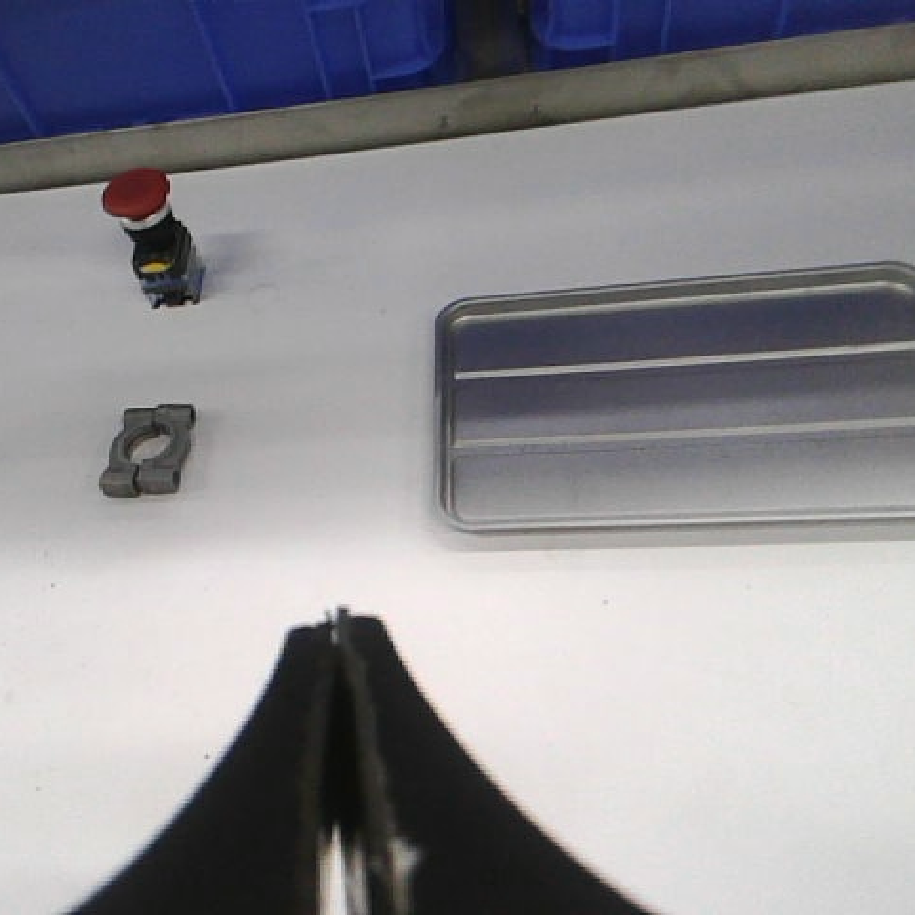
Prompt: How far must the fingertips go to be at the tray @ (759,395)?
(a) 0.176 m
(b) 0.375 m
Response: b

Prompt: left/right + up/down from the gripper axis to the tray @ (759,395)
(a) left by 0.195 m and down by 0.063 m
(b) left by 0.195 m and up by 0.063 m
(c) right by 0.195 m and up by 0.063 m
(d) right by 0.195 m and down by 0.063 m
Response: d

